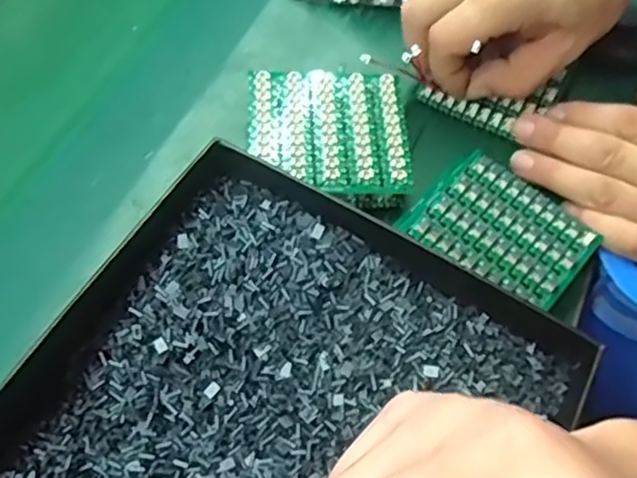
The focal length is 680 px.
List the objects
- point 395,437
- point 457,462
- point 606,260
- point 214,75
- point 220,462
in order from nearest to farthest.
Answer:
point 457,462
point 395,437
point 220,462
point 606,260
point 214,75

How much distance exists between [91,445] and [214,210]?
10.6 cm

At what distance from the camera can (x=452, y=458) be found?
14.7 centimetres

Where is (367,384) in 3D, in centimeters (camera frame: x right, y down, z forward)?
(1.9, 5.8, 27.2)

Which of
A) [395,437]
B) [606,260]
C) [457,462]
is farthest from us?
[606,260]

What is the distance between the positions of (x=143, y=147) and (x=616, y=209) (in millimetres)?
264

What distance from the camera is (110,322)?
0.276 metres

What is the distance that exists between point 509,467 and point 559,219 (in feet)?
0.782

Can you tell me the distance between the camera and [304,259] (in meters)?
0.286

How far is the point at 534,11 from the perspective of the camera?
35.0 cm

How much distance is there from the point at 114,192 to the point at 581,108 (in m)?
0.266

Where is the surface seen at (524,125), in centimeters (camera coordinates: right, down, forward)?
(11.8, -6.5, 38.9)

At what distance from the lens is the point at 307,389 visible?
0.905ft

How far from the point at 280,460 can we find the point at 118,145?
8.29 inches

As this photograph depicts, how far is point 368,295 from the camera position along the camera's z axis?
0.283 m

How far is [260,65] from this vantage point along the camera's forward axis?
434 mm

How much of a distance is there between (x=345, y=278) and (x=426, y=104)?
6.75 inches

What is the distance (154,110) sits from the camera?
402 millimetres

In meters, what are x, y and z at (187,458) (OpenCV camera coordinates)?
(-0.052, 0.087, 0.268)

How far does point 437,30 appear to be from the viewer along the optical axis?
1.213 feet

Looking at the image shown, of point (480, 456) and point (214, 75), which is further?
point (214, 75)

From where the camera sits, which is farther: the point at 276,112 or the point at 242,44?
the point at 242,44
